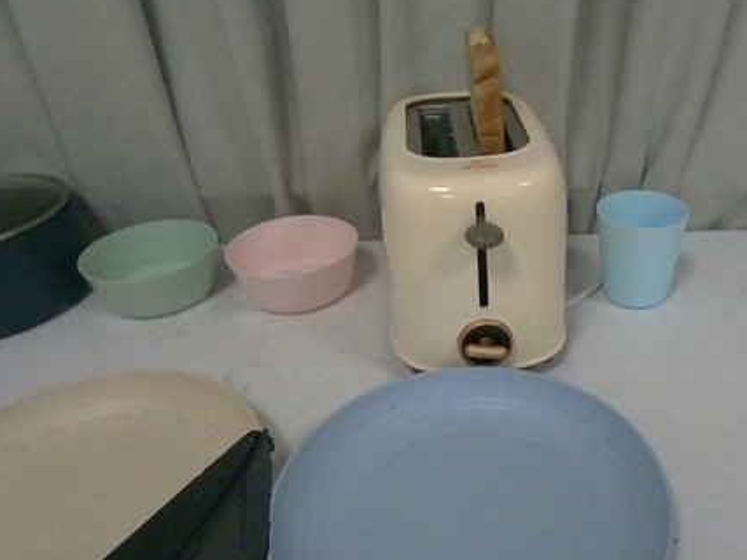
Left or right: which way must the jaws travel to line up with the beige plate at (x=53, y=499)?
Left

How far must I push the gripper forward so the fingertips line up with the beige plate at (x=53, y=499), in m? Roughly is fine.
About 0.23 meters

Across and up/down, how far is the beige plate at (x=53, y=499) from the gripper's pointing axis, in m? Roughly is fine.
Left by 0.27 meters; down by 0.26 meters

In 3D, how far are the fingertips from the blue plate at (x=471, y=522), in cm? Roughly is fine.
About 33 centimeters

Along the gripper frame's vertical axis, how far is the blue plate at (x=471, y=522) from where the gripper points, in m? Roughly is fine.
Down by 0.26 meters

